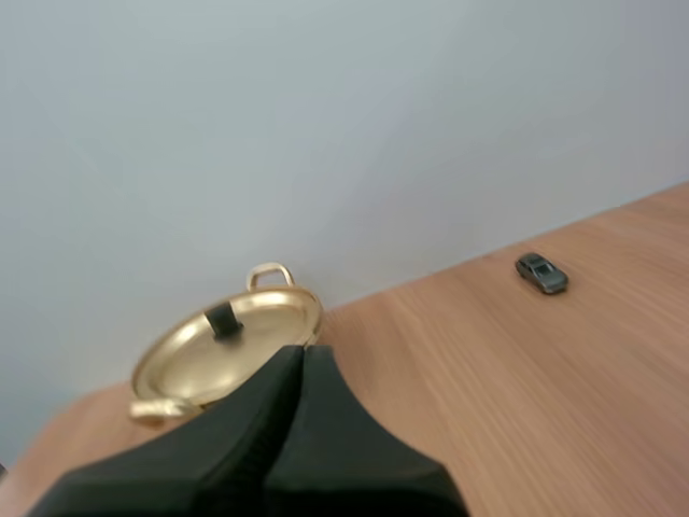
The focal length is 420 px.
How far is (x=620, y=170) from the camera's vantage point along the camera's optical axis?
50.6 centimetres

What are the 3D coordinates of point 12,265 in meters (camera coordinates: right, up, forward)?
(-0.361, -0.008, 0.440)

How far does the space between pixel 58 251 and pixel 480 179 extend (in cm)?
47.2

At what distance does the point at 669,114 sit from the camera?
49.1 centimetres

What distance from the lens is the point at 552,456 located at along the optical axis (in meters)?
0.253

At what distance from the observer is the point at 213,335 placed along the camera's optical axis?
0.368m

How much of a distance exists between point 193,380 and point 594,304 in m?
0.342

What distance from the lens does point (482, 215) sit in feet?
1.644

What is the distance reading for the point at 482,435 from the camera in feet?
0.926

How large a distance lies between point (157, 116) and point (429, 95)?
0.277 m

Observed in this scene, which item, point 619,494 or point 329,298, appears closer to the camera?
point 619,494

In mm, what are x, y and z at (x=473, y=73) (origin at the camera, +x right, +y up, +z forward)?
(128, 194, 440)

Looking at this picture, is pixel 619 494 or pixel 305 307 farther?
pixel 305 307

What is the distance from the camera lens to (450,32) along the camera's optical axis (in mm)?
423

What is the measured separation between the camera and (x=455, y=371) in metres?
0.348

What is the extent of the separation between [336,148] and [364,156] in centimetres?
3.2

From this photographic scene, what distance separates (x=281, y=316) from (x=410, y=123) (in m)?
0.245

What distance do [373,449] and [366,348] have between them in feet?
1.175

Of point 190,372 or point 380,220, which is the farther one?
point 380,220

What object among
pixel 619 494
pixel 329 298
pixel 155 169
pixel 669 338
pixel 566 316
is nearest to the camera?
pixel 619 494

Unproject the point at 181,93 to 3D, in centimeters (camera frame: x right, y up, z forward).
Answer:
(-16.7, 16.0, 40.6)

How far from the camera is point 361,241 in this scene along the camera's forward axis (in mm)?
491

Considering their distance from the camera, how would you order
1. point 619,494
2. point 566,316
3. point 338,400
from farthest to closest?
point 566,316 → point 619,494 → point 338,400
